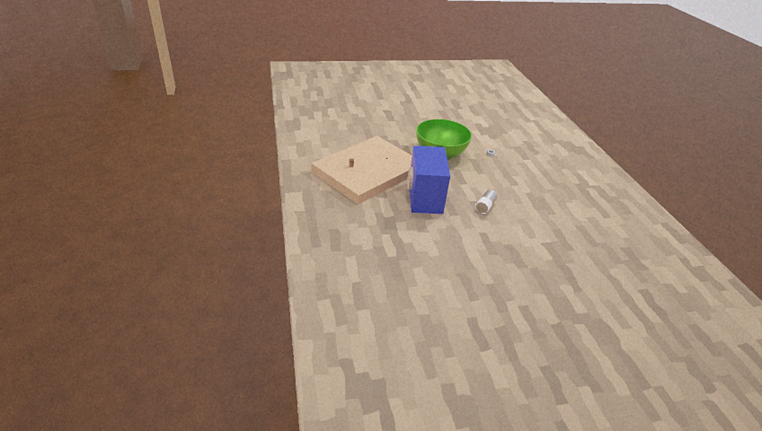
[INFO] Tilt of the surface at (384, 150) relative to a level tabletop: 0°
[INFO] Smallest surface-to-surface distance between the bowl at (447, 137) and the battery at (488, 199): 12.3 centimeters
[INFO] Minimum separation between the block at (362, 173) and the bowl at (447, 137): 3.1 centimeters
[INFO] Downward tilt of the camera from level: 38°
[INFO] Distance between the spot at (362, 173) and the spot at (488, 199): 25.1 centimeters
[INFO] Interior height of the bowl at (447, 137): 5.0 centimeters
